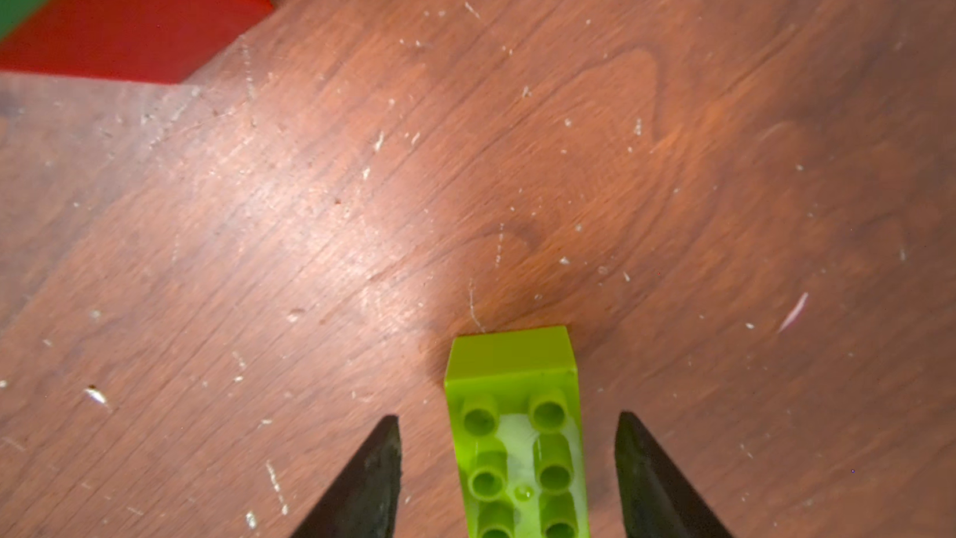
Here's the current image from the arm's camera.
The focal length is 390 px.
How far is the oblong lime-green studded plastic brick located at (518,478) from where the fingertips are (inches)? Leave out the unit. 0.3
